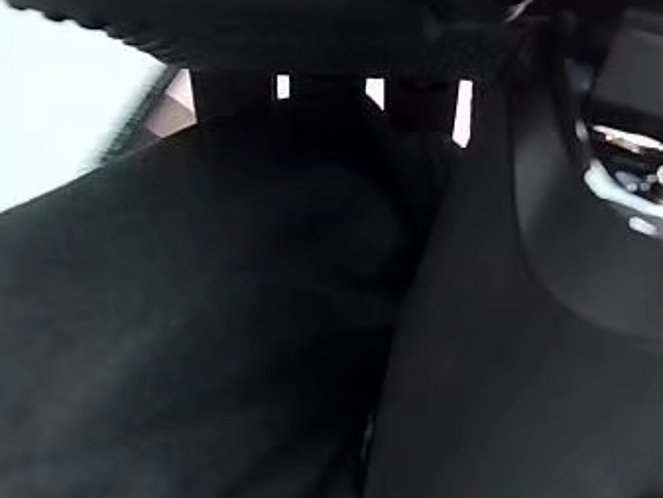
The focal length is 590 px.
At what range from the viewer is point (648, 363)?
6.8 cm

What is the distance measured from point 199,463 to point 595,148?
0.294 ft

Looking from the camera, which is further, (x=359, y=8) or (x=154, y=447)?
(x=154, y=447)

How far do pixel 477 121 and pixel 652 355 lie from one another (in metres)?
0.036

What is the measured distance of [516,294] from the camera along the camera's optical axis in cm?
7.1

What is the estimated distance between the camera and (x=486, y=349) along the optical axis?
3.07 inches

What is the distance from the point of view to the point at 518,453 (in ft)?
0.274

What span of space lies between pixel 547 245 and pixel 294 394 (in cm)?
6.8

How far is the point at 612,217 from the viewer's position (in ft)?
0.195

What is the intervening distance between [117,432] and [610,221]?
0.307 feet

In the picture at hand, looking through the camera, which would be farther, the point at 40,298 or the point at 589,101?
the point at 40,298

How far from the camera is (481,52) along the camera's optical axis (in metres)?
0.075

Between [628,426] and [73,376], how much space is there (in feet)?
0.305

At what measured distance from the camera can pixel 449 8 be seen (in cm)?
6.4

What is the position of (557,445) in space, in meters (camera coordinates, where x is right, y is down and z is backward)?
(0.031, 0.026, -0.081)

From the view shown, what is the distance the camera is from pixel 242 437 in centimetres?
11.8

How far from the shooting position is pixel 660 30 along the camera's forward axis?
56 mm

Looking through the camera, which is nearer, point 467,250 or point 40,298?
point 467,250

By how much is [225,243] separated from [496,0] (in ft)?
0.242

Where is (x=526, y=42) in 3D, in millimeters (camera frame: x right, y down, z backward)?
(23, -25, -68)

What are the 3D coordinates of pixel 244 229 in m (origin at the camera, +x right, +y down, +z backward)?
(-0.017, -0.004, -0.119)
